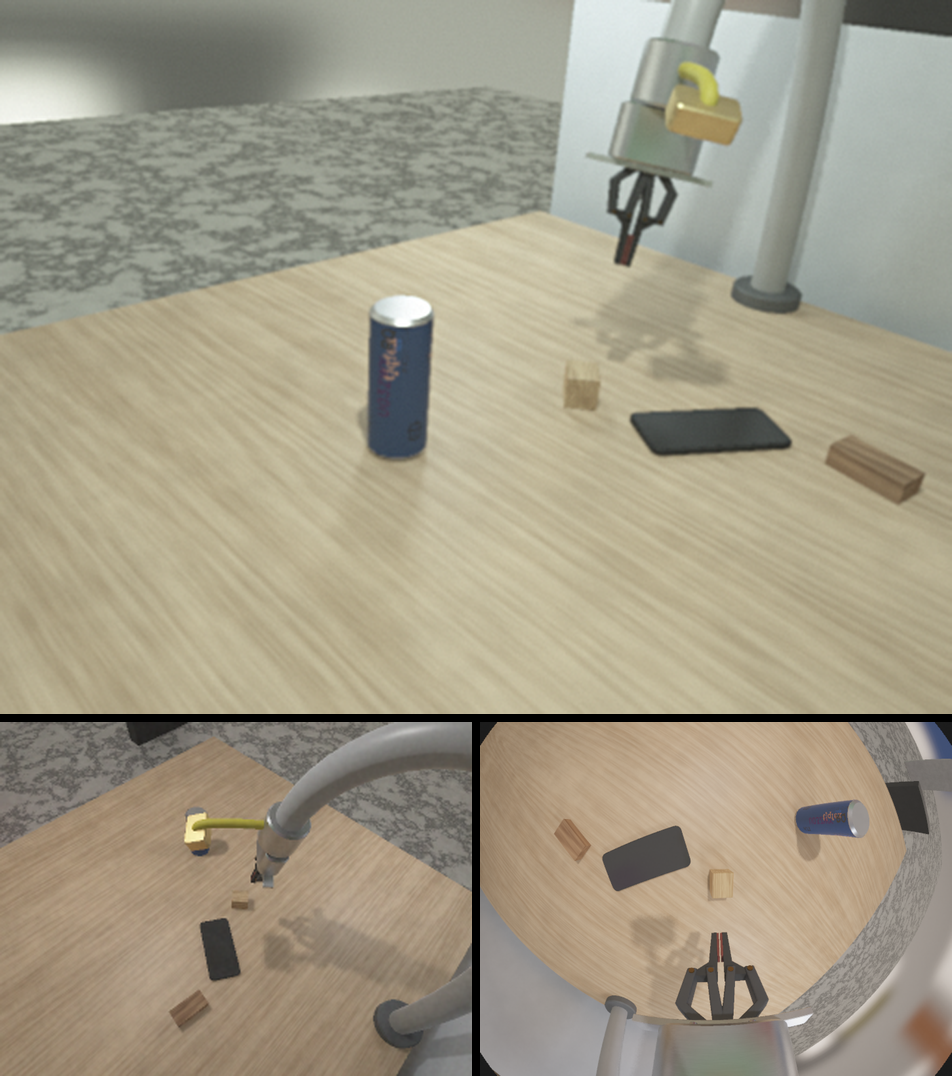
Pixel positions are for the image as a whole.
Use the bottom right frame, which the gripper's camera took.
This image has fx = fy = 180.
Straight-line range from the fingertips to the phone: 173 mm.
The left/right displacement of the block located at <721, 883> relative to the tool tip is 6 mm right.
The remaining forward travel before the fingers are even with the can is 82 mm.
To line the gripper up with the can, it should move 159 mm right and 120 mm up.
Moving straight along its axis, the tool tip reaches the level of the block located at <721, 883> after 109 mm.
The gripper's vertical error to the block located at <721, 883>, expressed in its own frame, is 6 mm up.
